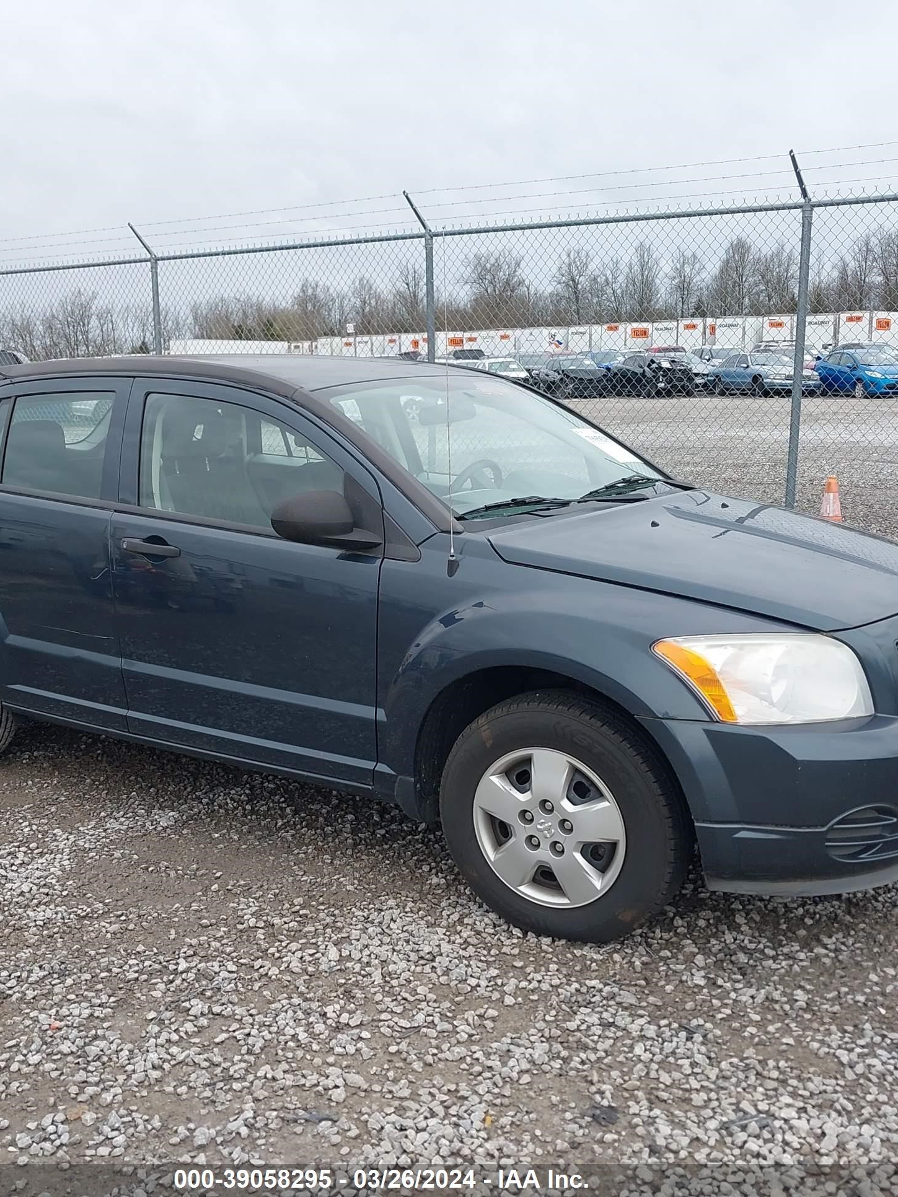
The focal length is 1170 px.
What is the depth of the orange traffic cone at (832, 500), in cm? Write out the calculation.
Edge pixels: (831, 474), (831, 520)
Actual span ~ 34.6 cm
Apparent span = 520 - 474 = 46 px
Distance from the camera = focal length * actual span / apparent span = 1170 * 34.6 / 46 = 880.0 cm
